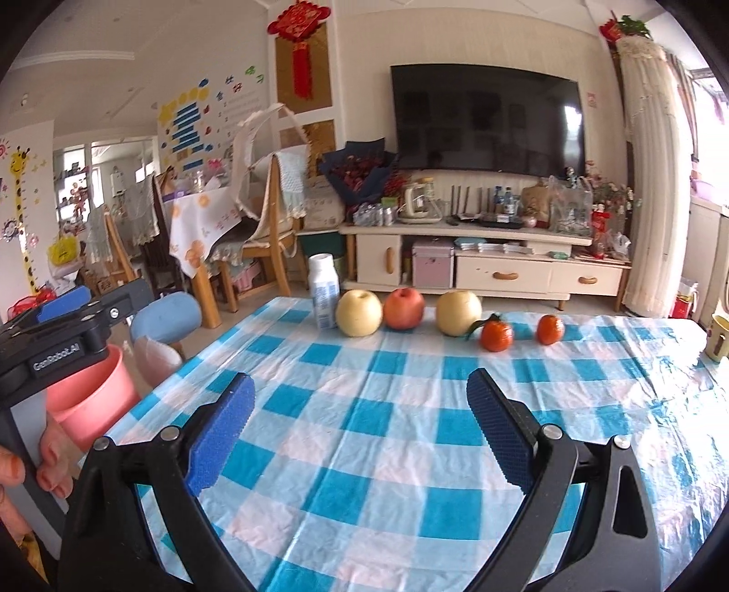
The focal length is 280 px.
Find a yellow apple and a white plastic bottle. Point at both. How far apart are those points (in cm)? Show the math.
Yellow apple: at (358, 309), depth ≈ 46.3 cm
White plastic bottle: at (322, 274), depth ≈ 48.2 cm
Gap in the image plane ≈ 8.6 cm
Depth gap = 48.2 - 46.3 = 1.9 cm
Total distance = sqrt(gap in the image plane^2 + depth gap^2) = sqrt(8.6^2 + 1.9^2) = 8.8 cm
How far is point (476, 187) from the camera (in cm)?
151.4
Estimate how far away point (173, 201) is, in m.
1.15
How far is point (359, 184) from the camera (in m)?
1.44
